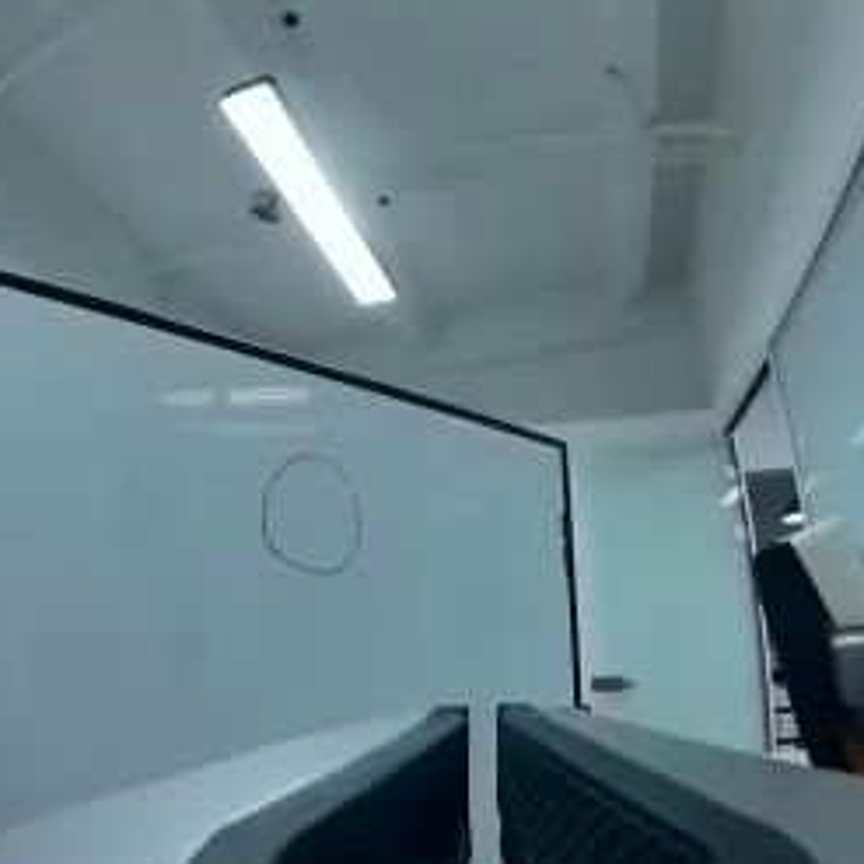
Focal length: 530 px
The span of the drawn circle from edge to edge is 5.7 inches.
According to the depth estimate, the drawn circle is 29.3 inches from the camera.
